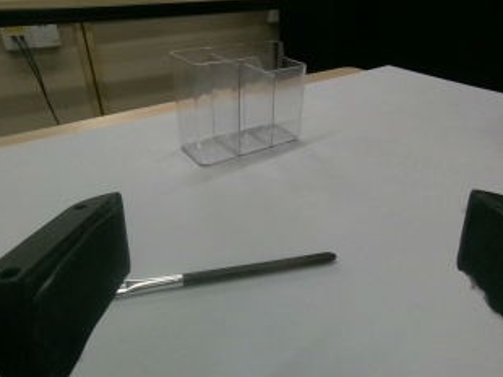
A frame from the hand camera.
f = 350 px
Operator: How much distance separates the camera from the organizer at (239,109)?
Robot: Close to 340 mm.
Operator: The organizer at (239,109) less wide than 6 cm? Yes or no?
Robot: No
